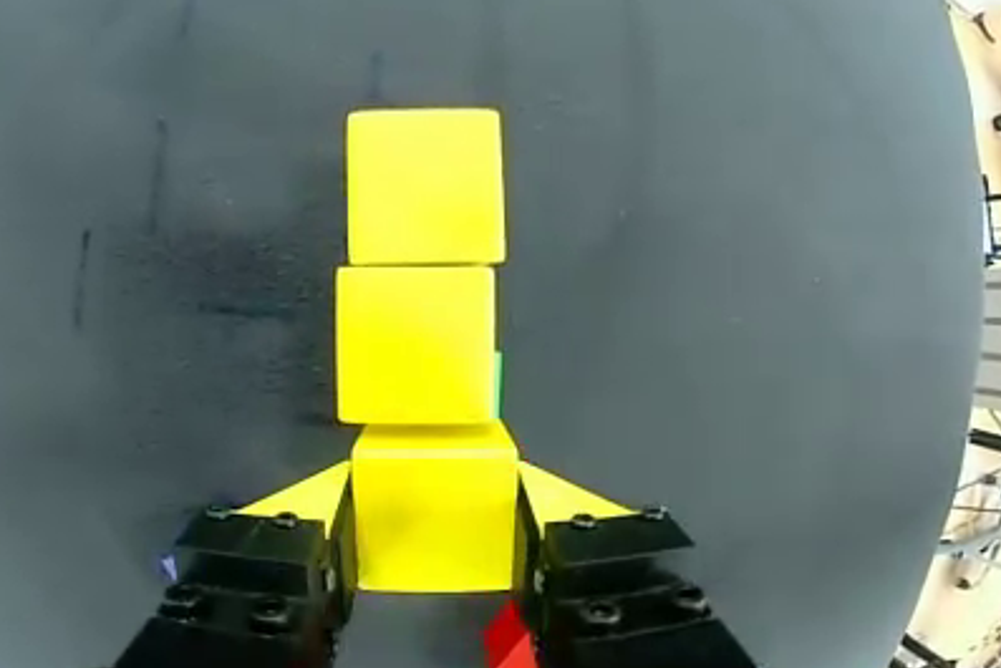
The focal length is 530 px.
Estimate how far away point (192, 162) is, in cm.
19.0
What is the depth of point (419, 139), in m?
0.10
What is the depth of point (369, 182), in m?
0.10
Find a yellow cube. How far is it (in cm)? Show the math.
Position in the image: (422, 167)
Opposite edges: (424, 109), (424, 263)
Size in pixels = 263 - 109 = 154 px
Real size ≈ 3.1 cm
Depth = focal length × real size / size in pixels = 530 × 3.1 / 154 = 10.7 cm
